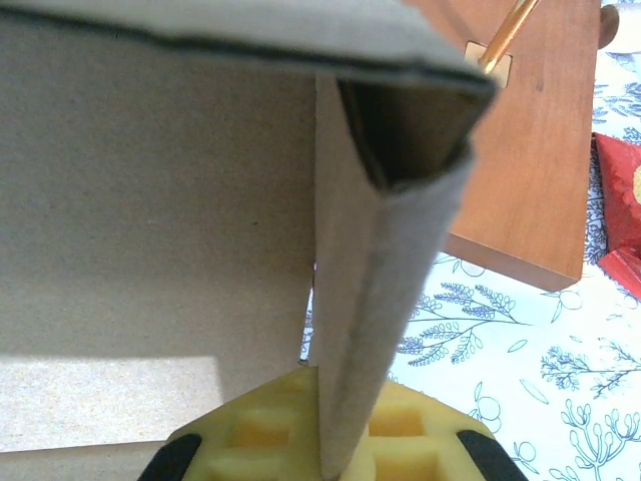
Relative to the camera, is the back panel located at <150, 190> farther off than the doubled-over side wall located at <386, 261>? yep
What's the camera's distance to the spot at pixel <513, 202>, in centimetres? 17.2 cm
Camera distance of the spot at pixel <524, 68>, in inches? 8.1 in
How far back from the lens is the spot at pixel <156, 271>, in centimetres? 11.5 cm
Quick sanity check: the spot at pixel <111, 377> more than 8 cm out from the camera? yep
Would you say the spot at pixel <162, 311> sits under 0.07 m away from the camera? nope
